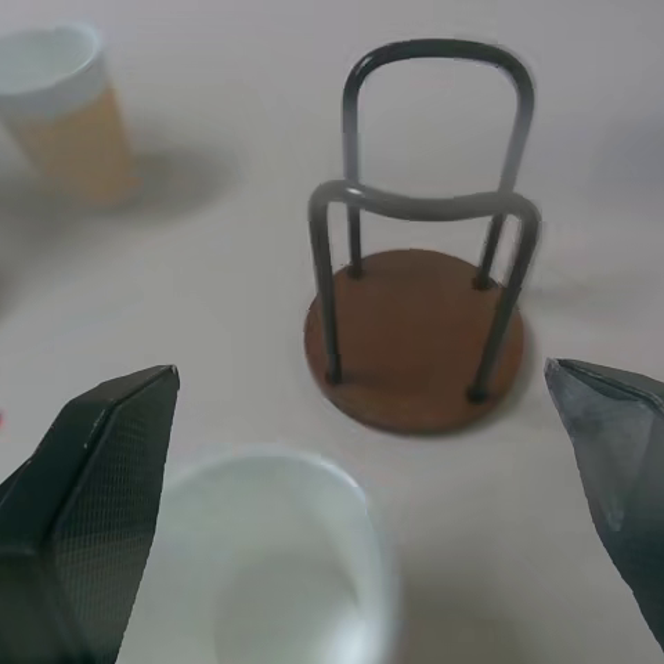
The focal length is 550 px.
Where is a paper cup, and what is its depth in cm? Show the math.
Position in the image: (82, 141)
Opposite edges: (10, 132), (116, 104)
Size in pixels = sqrt((116 - 10)^2 + (132 - 104)^2) = 110 px
Physical size ≈ 5.9 cm
Depth = focal length * physical size / size in pixels = 550 * 5.9 / 110 = 29.5 cm
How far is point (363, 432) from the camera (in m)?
0.243
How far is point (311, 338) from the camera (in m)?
0.269
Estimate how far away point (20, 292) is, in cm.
30.5
